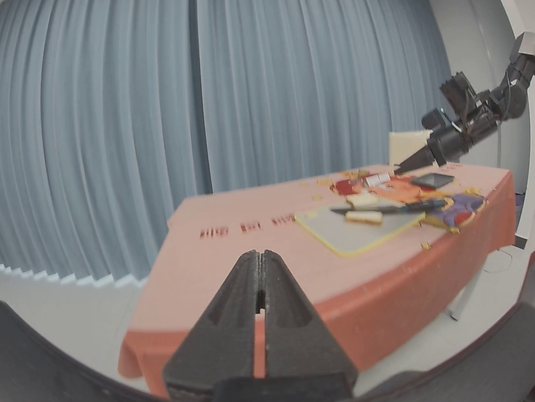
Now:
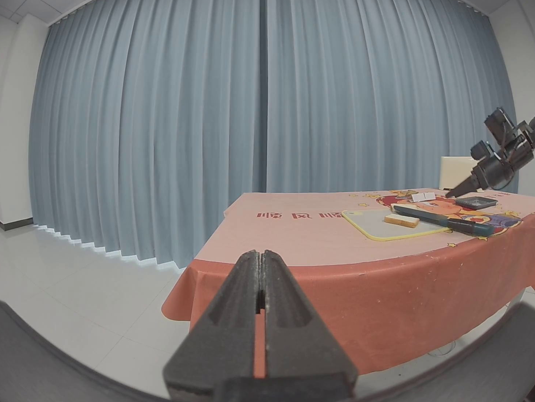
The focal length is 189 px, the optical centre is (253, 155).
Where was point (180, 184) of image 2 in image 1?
[119, 194]
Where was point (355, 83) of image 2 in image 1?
[294, 64]
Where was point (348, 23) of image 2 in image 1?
[285, 1]
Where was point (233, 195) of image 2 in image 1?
[177, 198]
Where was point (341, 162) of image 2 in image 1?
[286, 146]
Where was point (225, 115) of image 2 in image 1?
[155, 110]
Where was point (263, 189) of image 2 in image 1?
[208, 186]
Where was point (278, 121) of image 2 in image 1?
[215, 110]
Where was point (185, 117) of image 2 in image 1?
[112, 117]
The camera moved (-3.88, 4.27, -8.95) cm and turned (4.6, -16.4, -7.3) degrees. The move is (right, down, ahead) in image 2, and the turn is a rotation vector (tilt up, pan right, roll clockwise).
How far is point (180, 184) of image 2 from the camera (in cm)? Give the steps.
Same point in image 1: (119, 194)
Lens distortion: too large to triangulate
Depth by eye: about 133.6 cm
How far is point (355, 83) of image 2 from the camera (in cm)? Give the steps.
Same point in image 1: (294, 64)
Lens distortion: too large to triangulate
Depth by eye: about 123.9 cm
